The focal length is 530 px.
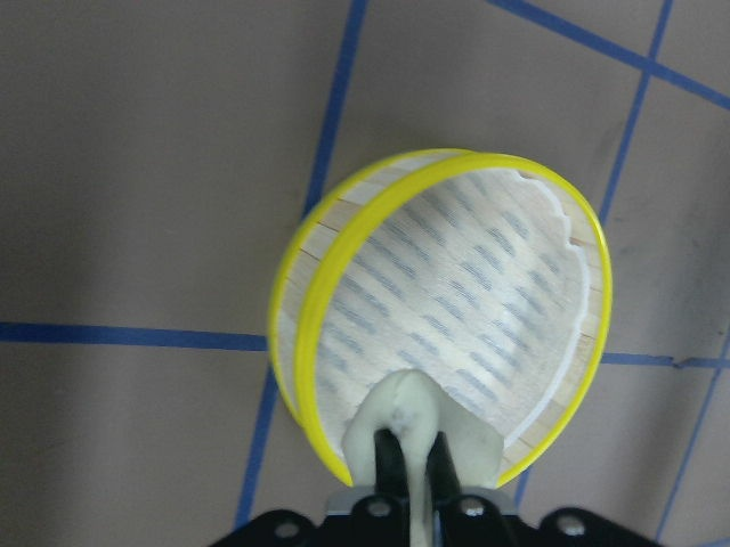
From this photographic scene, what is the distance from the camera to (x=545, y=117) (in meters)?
0.372

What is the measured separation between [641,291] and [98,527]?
1.463 feet

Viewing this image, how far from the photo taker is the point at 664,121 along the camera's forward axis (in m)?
0.425

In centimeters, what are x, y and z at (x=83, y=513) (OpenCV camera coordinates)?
(-16.0, 13.4, 29.7)

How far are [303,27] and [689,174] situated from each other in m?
0.357

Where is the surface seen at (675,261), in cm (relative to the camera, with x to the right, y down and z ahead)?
(27.7, -1.3, 47.5)

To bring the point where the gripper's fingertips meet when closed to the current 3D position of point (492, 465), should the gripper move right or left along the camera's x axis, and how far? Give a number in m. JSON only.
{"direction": "right", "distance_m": 0.026}

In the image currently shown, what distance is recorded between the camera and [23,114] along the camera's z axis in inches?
9.54

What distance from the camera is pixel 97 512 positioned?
0.300 m

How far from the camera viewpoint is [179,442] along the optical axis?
1.024 feet

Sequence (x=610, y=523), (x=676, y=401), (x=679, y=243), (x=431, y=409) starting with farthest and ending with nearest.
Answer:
(x=676, y=401), (x=679, y=243), (x=431, y=409), (x=610, y=523)

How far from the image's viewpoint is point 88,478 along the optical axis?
0.964 feet

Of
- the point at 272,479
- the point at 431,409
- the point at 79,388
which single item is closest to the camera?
the point at 431,409

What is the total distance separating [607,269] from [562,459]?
0.217 metres

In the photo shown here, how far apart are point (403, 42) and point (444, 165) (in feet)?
0.313

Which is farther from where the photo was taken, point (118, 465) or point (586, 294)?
point (586, 294)

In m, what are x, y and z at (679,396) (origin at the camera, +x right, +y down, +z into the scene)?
(0.312, 0.121, 0.530)

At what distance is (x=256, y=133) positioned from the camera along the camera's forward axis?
0.289m

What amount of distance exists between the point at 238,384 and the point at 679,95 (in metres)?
0.405

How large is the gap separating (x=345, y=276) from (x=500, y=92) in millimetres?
166

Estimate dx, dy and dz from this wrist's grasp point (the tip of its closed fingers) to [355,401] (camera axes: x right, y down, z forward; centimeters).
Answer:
(-2.0, 2.0, 16.4)

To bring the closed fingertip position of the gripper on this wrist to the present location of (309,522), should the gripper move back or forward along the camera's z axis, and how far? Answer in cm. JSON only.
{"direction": "back", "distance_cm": 5.1}

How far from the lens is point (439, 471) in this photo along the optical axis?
5.19 inches

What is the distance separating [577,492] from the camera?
0.496 m

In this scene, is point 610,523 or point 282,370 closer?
point 610,523

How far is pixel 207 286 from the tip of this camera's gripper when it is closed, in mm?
179

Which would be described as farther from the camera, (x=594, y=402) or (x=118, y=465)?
(x=594, y=402)
